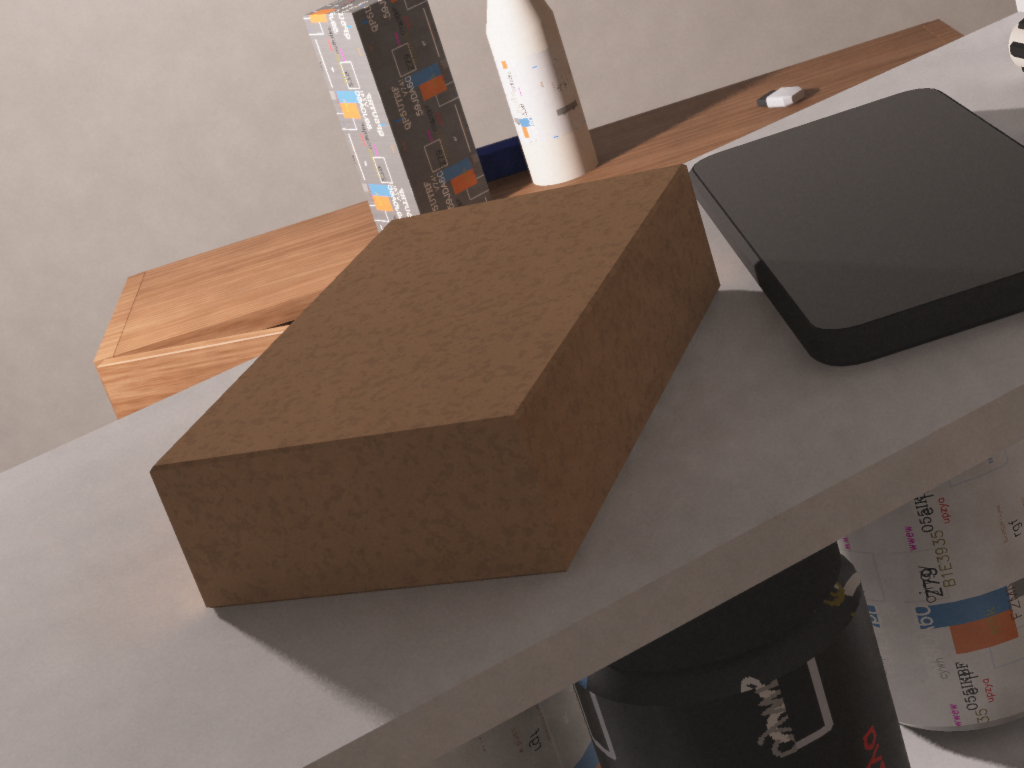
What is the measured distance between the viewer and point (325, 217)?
1.77m

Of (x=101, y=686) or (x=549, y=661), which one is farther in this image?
(x=101, y=686)

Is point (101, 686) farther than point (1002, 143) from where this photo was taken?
No

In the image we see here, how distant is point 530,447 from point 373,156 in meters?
1.30

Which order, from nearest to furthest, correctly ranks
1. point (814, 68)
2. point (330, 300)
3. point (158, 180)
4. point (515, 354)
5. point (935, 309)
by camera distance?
point (515, 354) < point (935, 309) < point (330, 300) < point (814, 68) < point (158, 180)

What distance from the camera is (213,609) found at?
369mm

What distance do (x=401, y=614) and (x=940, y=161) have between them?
0.626 ft

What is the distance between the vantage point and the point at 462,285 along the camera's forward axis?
0.40m

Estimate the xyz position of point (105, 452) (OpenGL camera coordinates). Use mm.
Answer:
(-101, -17, -470)

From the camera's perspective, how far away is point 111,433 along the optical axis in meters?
0.48

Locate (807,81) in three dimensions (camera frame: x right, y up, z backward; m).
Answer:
(0.265, 0.271, -1.690)

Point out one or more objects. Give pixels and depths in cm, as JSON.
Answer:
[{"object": "phone", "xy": [876, 223], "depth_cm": 42.8}]

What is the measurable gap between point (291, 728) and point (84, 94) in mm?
2551

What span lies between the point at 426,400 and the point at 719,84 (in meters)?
2.52

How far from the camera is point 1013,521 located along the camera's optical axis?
18.85 inches

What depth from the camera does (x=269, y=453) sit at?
347mm

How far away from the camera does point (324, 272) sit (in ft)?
5.27

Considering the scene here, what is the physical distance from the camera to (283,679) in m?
0.34
